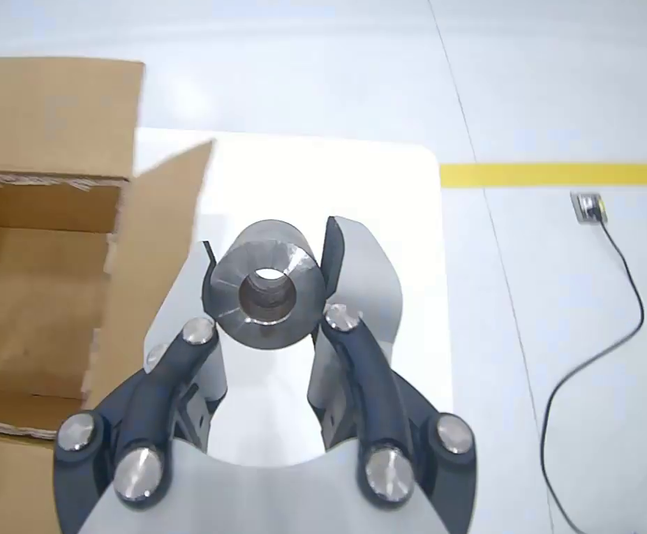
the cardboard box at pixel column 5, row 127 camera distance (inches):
11.0
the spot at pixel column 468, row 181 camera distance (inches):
46.9
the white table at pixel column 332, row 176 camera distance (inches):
19.4
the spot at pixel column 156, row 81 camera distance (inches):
46.3
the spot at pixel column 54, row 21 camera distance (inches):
47.4
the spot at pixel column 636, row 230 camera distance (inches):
48.9
